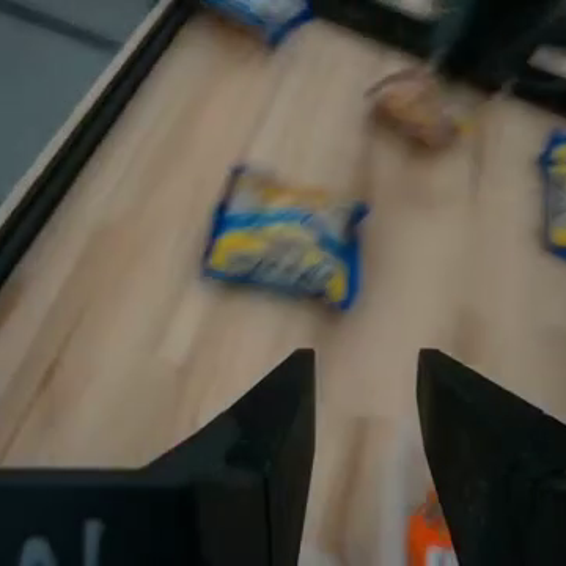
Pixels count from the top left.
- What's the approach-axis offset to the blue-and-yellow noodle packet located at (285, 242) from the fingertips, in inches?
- 13.1 in
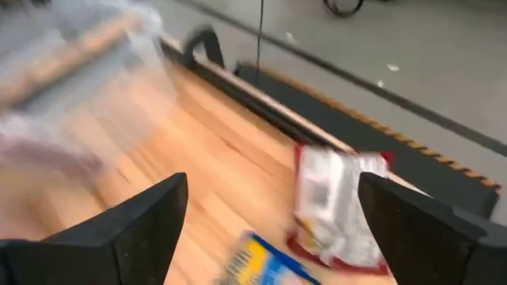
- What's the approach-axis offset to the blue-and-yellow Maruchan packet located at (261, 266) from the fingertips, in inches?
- 4.4 in
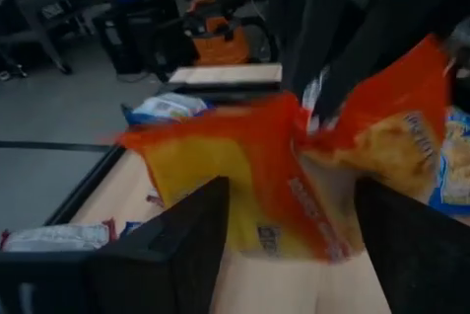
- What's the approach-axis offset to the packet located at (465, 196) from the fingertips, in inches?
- 10.1 in
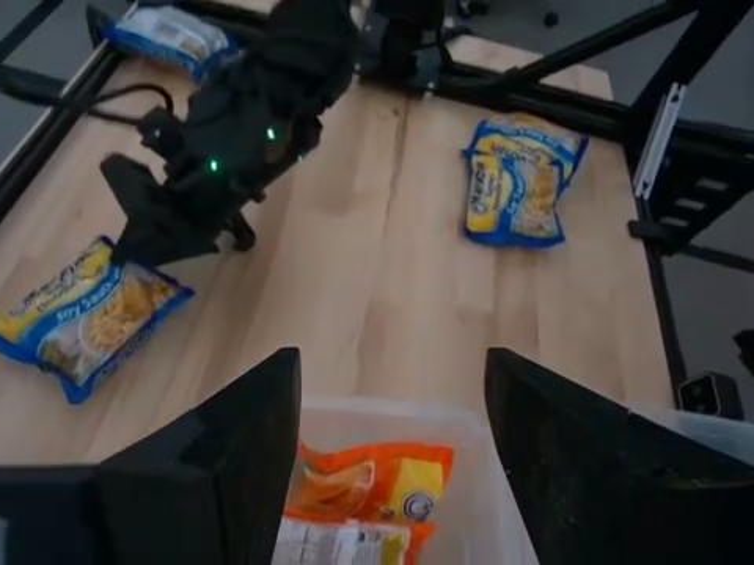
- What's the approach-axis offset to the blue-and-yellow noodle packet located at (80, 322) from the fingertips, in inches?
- 11.7 in
